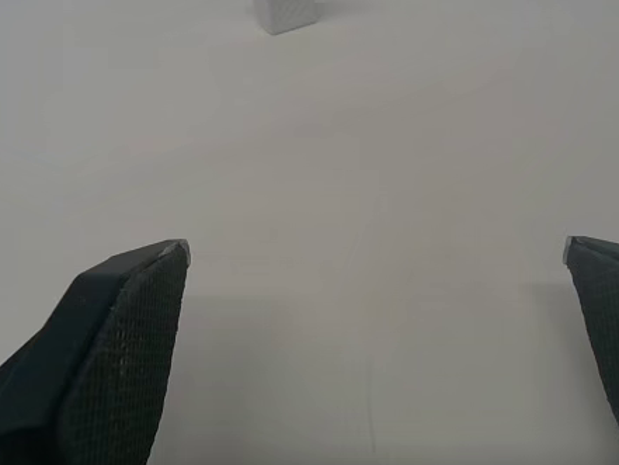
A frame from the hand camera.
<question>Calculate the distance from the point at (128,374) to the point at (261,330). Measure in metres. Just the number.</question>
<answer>0.040</answer>
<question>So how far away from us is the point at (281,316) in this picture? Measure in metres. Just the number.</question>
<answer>0.113</answer>
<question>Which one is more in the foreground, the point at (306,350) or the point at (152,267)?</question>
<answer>point at (152,267)</answer>
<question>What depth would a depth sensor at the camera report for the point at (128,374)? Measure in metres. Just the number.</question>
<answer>0.074</answer>
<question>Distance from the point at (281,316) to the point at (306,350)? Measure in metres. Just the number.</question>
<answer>0.009</answer>
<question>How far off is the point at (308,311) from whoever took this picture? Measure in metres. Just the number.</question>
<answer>0.114</answer>
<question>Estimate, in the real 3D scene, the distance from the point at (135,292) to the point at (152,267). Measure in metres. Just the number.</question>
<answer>0.008</answer>
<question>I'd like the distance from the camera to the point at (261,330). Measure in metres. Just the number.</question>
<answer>0.111</answer>
